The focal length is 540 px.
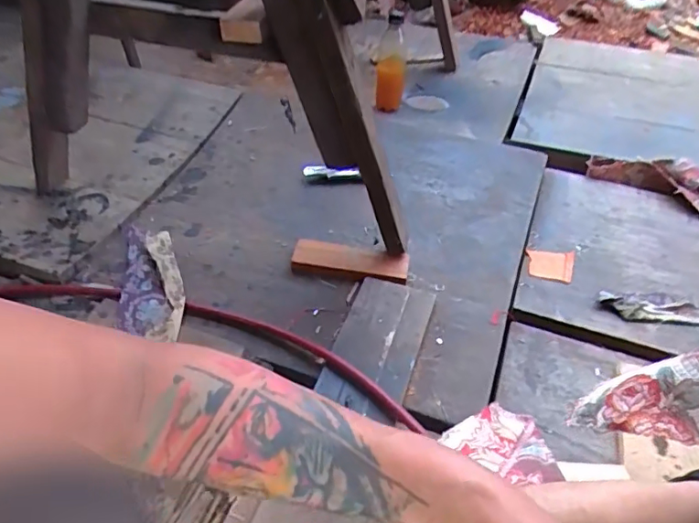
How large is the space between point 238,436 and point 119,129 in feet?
3.244

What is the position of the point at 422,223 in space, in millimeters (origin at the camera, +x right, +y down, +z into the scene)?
(120, -63, 891)

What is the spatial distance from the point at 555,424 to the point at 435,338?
180 mm

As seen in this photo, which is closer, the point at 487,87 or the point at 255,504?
the point at 255,504

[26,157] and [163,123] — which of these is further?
[163,123]

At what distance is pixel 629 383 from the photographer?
1.088 feet

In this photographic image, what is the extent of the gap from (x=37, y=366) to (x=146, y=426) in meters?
0.067

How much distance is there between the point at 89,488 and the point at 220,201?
0.519 metres

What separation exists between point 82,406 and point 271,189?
706mm

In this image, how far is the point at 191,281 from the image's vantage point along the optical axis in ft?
2.604

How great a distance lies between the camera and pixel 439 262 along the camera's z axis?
0.844m

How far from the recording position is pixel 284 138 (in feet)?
3.665

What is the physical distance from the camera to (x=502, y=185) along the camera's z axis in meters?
0.930

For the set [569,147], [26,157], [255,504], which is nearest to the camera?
[255,504]

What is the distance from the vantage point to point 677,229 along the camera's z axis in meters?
0.914

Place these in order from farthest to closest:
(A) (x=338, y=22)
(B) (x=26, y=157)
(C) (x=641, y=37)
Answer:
(C) (x=641, y=37), (B) (x=26, y=157), (A) (x=338, y=22)

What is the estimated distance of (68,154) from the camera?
926 millimetres

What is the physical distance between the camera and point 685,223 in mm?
924

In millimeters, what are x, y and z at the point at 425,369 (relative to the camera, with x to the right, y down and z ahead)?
(98, 140, 697)

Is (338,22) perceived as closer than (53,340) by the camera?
No

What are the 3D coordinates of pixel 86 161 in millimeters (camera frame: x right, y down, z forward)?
(-453, -172, 931)

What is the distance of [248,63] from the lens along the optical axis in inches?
56.25

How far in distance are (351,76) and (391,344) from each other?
0.338 meters
